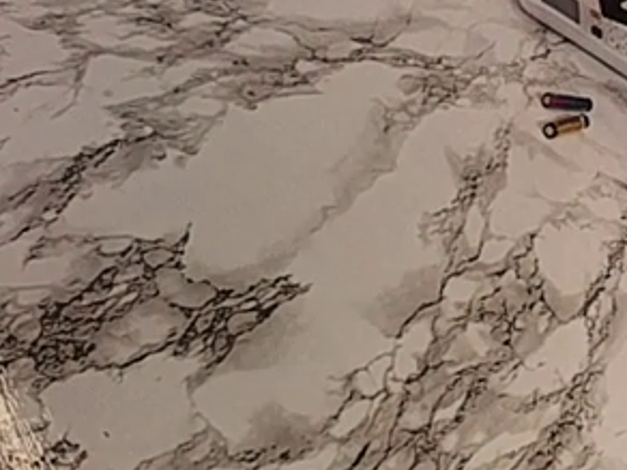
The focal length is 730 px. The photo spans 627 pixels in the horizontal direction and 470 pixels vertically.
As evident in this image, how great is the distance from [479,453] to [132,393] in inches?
6.05

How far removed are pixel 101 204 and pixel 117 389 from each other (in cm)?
8.1

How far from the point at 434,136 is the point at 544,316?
11.8 cm

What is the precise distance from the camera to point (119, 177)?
30.9 centimetres

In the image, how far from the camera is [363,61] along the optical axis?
41.5cm

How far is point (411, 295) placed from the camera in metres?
0.338

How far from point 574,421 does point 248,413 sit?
0.168 m

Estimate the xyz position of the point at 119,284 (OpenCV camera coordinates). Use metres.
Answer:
(-0.078, 0.019, 0.284)

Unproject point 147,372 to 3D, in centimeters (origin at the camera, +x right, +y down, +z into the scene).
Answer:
(-6.4, 5.2, 26.9)

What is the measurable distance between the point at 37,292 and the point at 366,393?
141 millimetres

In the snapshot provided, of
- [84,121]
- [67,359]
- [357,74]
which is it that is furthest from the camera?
[357,74]

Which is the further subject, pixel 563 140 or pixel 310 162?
pixel 563 140

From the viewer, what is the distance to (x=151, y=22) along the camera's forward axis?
365 millimetres

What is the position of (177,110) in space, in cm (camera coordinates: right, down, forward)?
(-6.6, -6.0, 34.1)

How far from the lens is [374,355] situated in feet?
1.026

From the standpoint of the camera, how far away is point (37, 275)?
0.271 m

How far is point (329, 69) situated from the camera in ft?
1.308

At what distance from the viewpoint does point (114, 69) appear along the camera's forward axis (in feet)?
1.113

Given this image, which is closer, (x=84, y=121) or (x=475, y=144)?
(x=84, y=121)

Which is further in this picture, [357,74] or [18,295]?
[357,74]

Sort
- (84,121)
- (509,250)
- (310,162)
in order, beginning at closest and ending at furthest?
(84,121)
(310,162)
(509,250)

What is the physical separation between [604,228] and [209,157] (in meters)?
0.248

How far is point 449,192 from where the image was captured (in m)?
0.386
